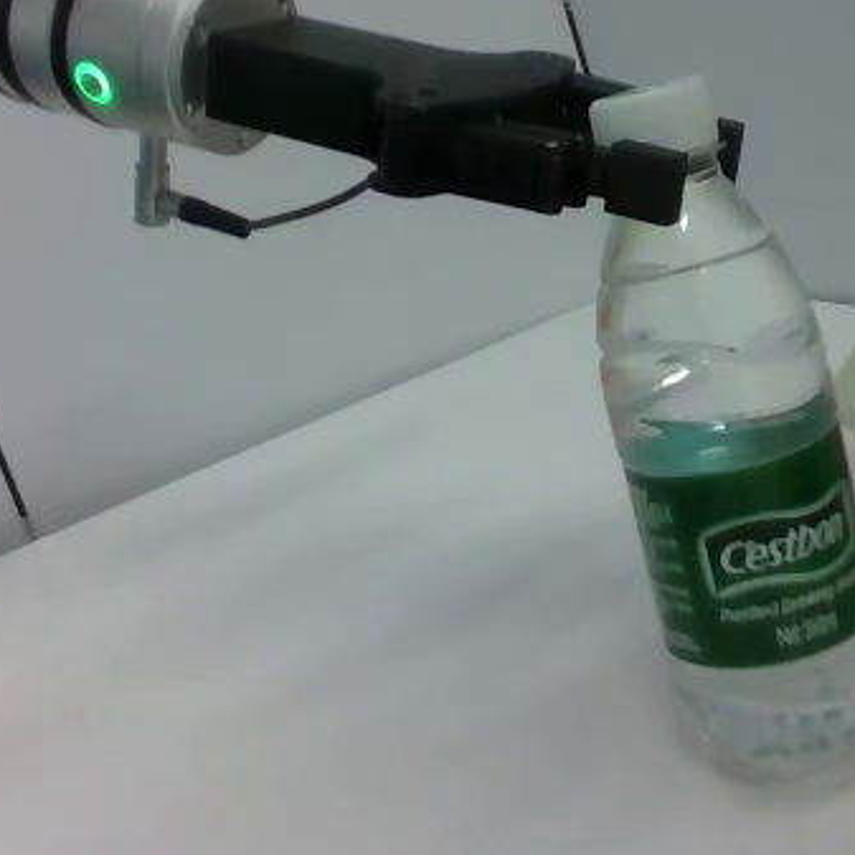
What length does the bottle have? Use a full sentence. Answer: In real life, the bottle is about 18.6 cm long.
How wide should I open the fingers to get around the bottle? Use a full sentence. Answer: The real-world width of the bottle is close to 5.6 cm.
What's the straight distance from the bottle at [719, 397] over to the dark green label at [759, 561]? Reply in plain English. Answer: Straight-line distance, the bottle at [719, 397] to the dark green label at [759, 561]: 4.4 cm.
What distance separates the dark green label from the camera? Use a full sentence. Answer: In this image, the depth of the dark green label is roughly 39.1 cm.
